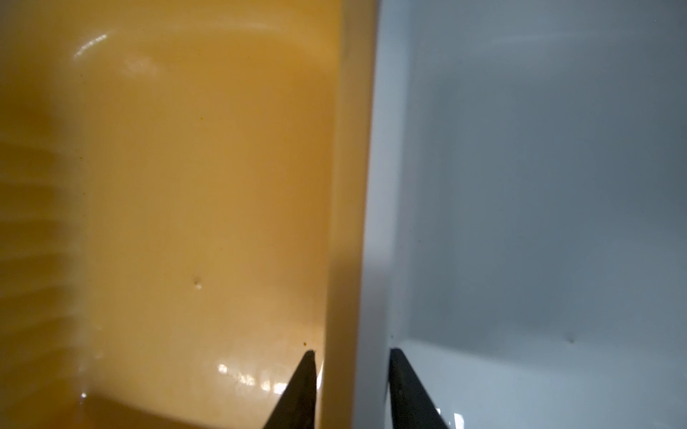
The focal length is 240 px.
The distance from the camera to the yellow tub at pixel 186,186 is 12 cm.
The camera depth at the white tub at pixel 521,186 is 10 cm.
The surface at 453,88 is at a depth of 10 cm.
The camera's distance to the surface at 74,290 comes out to 13 cm.
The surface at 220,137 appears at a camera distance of 11 cm.
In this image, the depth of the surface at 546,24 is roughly 9 cm.
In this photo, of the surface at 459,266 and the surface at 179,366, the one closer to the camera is the surface at 459,266.
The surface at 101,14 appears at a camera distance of 11 cm.
